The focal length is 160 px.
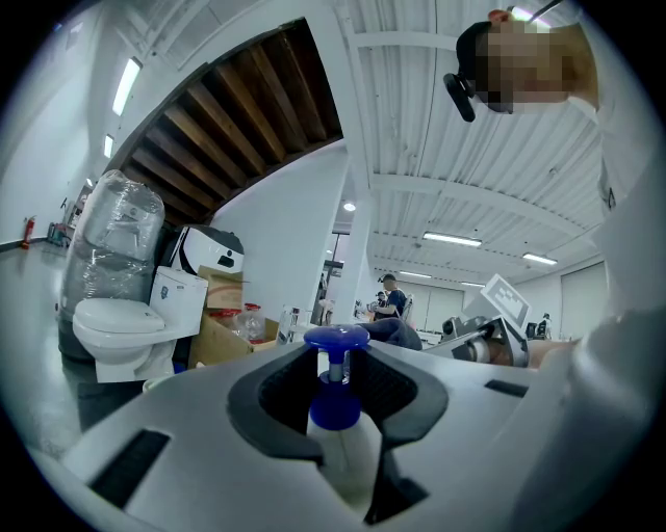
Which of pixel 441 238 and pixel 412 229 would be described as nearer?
pixel 441 238

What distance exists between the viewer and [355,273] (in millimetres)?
2058

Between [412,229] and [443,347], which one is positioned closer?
[443,347]

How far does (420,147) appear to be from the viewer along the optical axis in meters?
1.424

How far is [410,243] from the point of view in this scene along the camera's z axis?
3628 millimetres

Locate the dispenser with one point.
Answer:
(350, 459)

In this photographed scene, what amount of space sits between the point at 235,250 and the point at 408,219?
303.5 centimetres

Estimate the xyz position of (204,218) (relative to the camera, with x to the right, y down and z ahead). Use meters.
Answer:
(-1.672, -0.607, 1.666)

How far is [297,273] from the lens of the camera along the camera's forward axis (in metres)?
1.295

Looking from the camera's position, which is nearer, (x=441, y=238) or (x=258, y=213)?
(x=258, y=213)

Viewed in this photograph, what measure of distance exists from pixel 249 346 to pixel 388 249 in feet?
13.594

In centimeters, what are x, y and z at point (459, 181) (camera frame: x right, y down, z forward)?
(174.4, -116.5, 167.3)

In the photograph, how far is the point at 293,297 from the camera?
124.8 cm

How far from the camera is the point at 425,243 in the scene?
132.02 inches

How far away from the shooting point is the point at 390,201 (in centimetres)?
256.2

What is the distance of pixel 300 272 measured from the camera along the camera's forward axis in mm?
1293

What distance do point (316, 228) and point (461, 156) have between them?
191.8 centimetres

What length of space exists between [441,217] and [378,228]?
4.677ft
